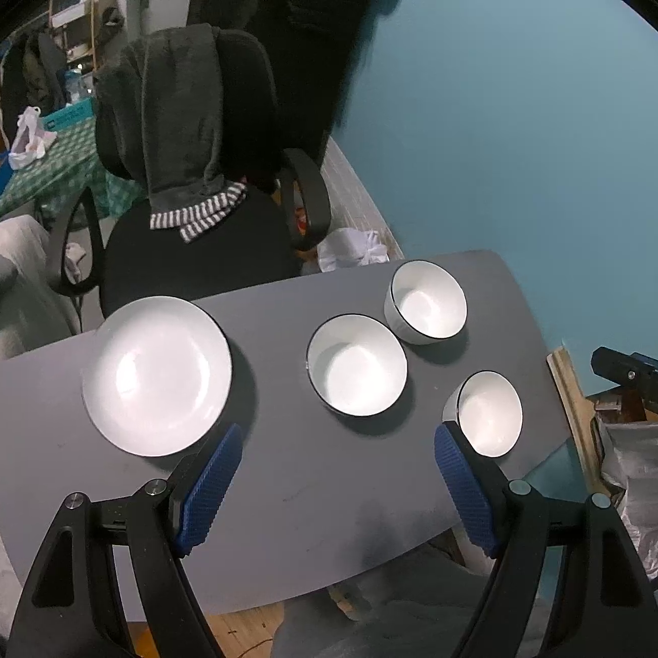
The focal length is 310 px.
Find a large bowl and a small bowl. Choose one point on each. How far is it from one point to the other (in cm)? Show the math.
Large bowl: at (157, 373), depth ≈ 30.7 cm
Small bowl: at (357, 362), depth ≈ 36.7 cm
Offset in the image plane ≈ 22.6 cm
Depth offset = 36.7 - 30.7 = 6.0 cm
Distance = √(offset in the image plane² + depth offset²) = √(22.6² + 6.0²) = 23.4 cm
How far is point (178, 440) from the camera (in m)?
0.283
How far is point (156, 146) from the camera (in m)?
0.517
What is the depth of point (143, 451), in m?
0.242
